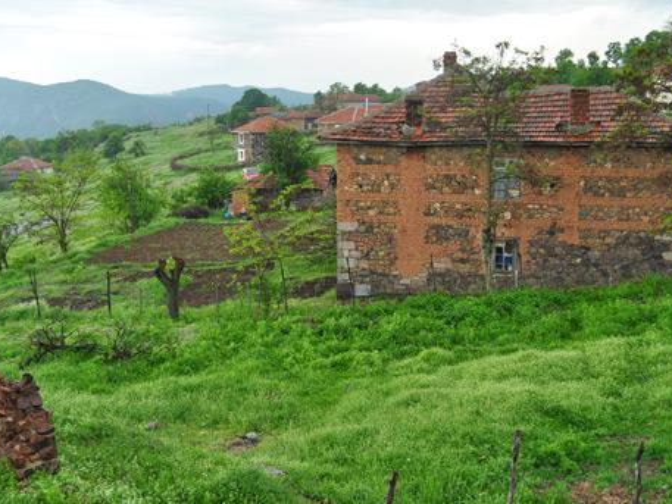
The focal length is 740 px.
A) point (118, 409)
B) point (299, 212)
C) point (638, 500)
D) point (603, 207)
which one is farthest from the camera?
point (299, 212)

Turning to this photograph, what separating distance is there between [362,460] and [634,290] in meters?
11.8

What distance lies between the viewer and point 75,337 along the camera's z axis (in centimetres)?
2057

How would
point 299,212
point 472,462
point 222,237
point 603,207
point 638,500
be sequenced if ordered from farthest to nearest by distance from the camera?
point 299,212, point 222,237, point 603,207, point 472,462, point 638,500

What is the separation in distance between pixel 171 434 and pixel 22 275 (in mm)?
26172

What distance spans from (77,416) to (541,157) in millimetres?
15156

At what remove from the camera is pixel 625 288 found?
20.5m

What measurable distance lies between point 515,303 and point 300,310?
6.24 metres

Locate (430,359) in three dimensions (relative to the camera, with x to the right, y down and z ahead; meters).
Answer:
(2.21, 2.52, 17.35)

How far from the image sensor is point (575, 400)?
43.4ft

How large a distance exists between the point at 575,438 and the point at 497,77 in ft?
39.0

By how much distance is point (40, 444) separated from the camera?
1083cm

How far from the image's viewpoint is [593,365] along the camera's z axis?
49.4ft

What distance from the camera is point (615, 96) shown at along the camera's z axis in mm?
22880

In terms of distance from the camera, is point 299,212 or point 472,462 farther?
point 299,212

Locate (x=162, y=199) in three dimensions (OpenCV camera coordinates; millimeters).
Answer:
(-12363, -3772, 52694)

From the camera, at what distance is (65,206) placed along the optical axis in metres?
45.4

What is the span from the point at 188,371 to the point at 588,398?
9.53m

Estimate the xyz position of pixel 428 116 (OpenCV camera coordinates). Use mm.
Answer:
(2860, -4176, 22804)

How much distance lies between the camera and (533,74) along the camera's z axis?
20.3 m

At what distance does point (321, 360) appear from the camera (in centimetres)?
1780

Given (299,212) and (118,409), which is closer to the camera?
(118,409)

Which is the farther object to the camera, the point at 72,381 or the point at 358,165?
the point at 358,165
